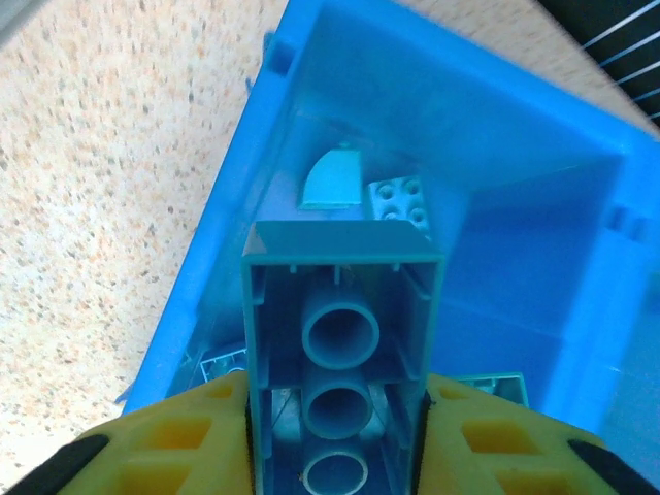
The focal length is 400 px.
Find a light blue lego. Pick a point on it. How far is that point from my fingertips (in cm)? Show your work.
Where the fingertips would meet: at (335, 394), depth ≈ 9.3 cm
Light blue lego: at (340, 294), depth ≈ 6.9 cm
Forward = object depth − fingertip depth = 6.9 − 9.3 = -2.4 cm
Right of the fingertips ≈ 0.1 cm
Down from the fingertips ≈ -2.6 cm
Distance = √(forward² + right² + down²) = √((-2.4)² + 0.1² + (-2.6)²) = 3.5 cm
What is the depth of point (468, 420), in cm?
6.8
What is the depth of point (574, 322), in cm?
15.3
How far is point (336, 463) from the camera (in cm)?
8.6
